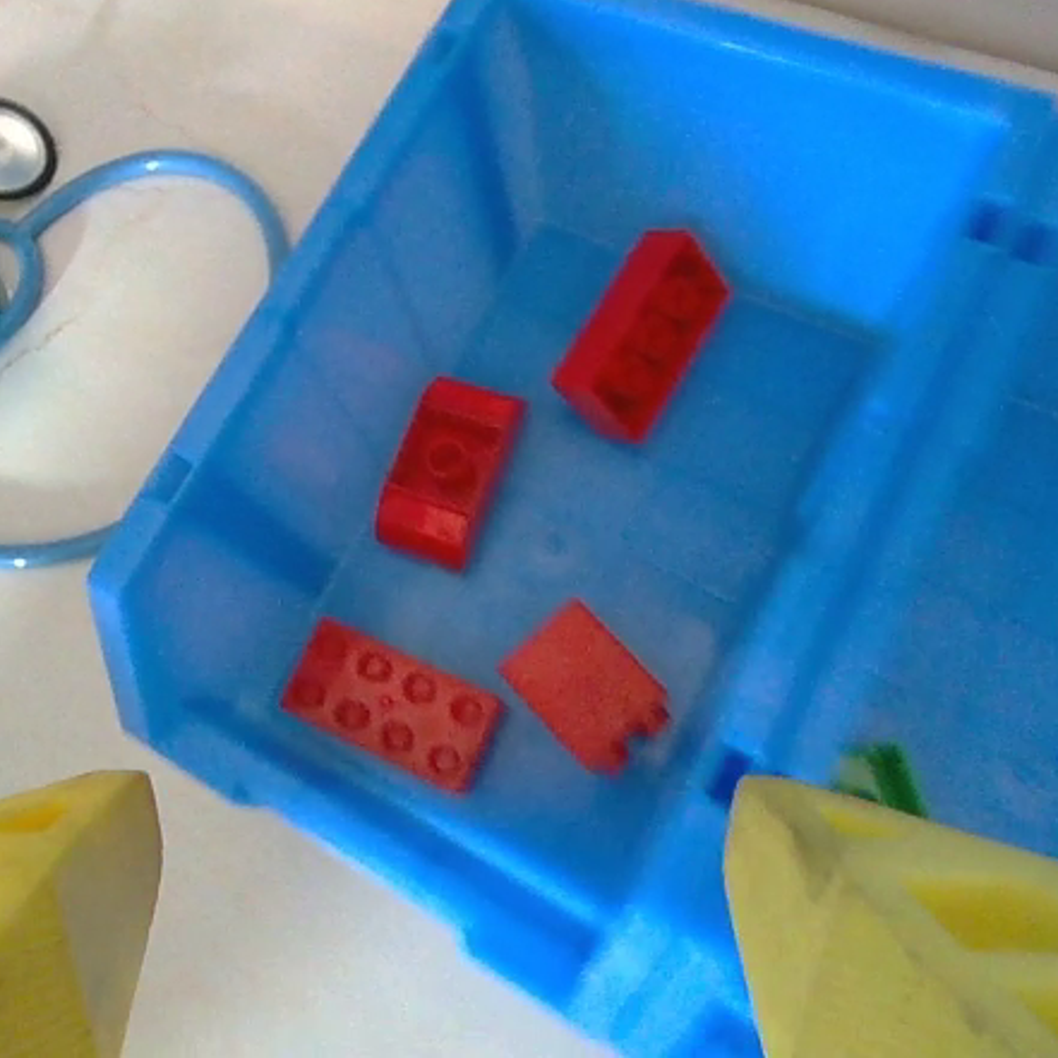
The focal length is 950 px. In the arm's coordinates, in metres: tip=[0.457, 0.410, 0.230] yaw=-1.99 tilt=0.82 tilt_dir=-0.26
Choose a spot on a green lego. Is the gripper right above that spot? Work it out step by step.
Green lego: at (876, 773)
Where the gripper would land: (551, 820)
Gap right in the image ~ 0.091 m
Gap up in the image ~ 0.013 m
Image right, in the arm's axes = (cos(yaw), sin(yaw)) = (cos(-1.99), sin(-1.99)) = (-0.407, -0.913)
Image up, in the arm's axes = (-sin(yaw), cos(yaw)) = (0.913, -0.407)
Move = gap right * image right + gap up * image up = 0.091 * (-0.407, -0.913) + 0.013 * (0.913, -0.407) = (-0.025, -0.088) m
New position = tip + move = (0.457, 0.410) + (-0.025, -0.088) = (0.432, 0.322) m
Distance to move = sqrt((-0.025)**2 + (-0.088)**2) = 0.091 m
Lined up (within 0.02 m)? 0.091 >= 0.02, so no
